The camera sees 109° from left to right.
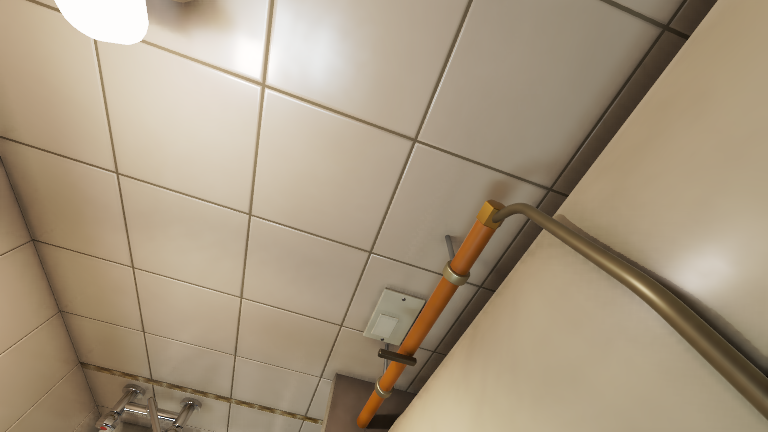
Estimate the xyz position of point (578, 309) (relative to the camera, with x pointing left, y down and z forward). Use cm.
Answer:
(-13.6, 6.5, 19.2)

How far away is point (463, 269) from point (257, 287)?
389 millimetres

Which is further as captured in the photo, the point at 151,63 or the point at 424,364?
the point at 424,364

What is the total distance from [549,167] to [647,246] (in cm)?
23.7

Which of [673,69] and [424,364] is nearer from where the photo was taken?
[673,69]

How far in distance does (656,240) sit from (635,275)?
1.29 inches

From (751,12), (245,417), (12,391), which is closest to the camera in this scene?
(751,12)

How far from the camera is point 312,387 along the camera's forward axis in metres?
0.680

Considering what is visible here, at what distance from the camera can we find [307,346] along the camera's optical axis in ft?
1.969

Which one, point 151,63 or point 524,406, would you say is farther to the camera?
point 151,63

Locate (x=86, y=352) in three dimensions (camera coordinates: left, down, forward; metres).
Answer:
(0.724, 0.332, 0.669)

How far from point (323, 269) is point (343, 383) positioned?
0.319 metres

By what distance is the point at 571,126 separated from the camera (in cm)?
34.5

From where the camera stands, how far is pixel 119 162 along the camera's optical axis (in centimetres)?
41.1

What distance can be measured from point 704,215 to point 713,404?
0.290 feet

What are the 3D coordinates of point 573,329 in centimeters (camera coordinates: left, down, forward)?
(-13.2, 7.9, 19.1)

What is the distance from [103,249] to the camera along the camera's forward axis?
1.637 feet

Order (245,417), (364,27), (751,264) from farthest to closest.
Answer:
(245,417) > (364,27) > (751,264)

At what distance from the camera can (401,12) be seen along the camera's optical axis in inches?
11.79

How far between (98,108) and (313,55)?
1.020ft

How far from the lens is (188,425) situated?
82.8 centimetres

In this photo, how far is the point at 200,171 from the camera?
409 mm

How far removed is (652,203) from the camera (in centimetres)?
16.6
